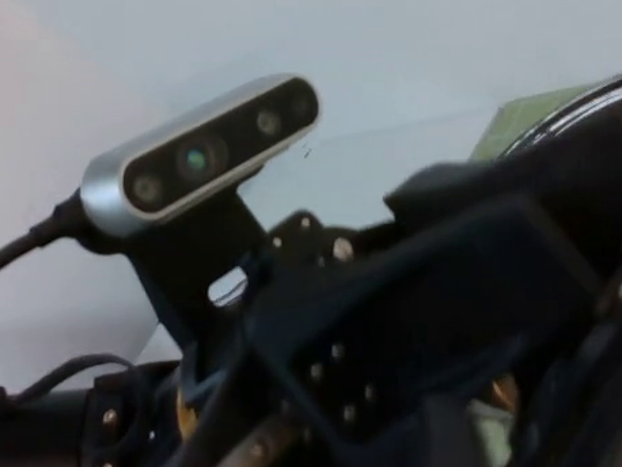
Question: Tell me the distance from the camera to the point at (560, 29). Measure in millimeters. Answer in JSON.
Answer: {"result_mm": 722}

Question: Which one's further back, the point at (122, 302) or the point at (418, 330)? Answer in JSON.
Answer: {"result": "point at (122, 302)"}

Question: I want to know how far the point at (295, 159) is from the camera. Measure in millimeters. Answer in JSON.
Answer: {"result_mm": 1261}

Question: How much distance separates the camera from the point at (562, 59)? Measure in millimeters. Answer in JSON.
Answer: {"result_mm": 755}

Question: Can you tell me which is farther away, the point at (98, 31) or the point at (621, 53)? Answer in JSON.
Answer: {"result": "point at (98, 31)"}

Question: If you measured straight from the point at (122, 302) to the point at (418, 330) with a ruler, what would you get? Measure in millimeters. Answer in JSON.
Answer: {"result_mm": 1309}

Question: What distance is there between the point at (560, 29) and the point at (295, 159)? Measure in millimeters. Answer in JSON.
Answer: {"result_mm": 592}

